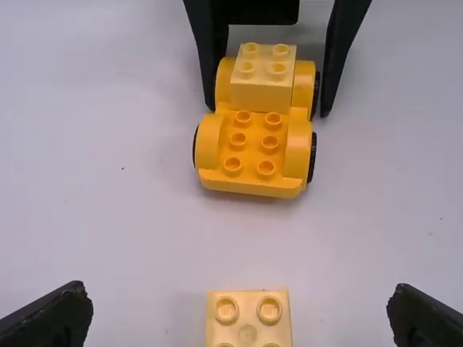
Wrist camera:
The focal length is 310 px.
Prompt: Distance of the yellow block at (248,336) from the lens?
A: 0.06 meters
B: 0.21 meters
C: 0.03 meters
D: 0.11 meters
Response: D

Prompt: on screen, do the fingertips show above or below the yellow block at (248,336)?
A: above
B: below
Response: A

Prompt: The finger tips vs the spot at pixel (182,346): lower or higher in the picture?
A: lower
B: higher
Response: B

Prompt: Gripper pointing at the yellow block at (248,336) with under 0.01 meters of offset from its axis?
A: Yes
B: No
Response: B

